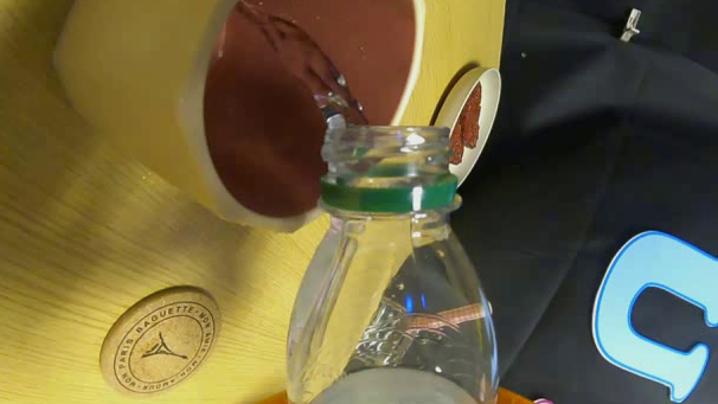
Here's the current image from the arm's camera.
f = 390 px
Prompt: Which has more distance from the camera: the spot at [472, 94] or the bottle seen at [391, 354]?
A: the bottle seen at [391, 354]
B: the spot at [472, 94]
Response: B

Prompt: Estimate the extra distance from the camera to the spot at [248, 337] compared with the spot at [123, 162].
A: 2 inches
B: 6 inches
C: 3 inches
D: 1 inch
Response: B

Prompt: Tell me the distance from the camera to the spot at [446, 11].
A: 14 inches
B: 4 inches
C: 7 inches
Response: A

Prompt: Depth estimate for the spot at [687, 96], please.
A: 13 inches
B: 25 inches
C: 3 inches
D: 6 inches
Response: B

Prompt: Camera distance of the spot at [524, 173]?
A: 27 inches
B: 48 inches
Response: A

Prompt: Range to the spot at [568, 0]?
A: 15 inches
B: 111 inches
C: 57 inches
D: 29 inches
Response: D

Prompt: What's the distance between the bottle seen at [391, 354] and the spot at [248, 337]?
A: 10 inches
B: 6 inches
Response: A

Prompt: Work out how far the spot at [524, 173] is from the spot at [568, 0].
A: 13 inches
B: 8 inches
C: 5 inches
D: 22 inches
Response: D

